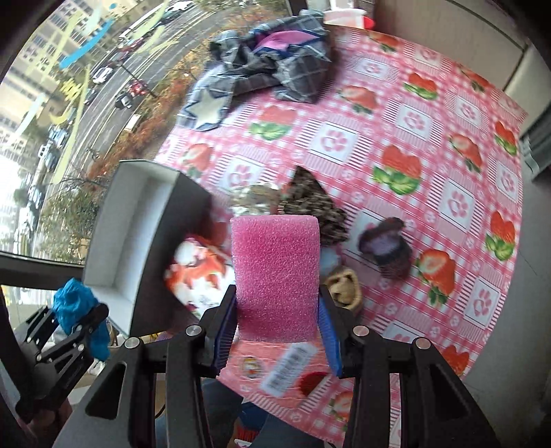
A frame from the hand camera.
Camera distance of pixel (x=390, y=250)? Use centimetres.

23.8 cm.

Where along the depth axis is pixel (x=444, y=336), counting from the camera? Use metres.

0.229 m.

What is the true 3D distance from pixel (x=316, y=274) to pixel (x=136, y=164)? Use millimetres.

408 mm.

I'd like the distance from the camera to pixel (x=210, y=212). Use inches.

14.4 in.

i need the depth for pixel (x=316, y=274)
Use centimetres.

10.5 cm.

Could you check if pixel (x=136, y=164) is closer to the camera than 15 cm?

Nope.

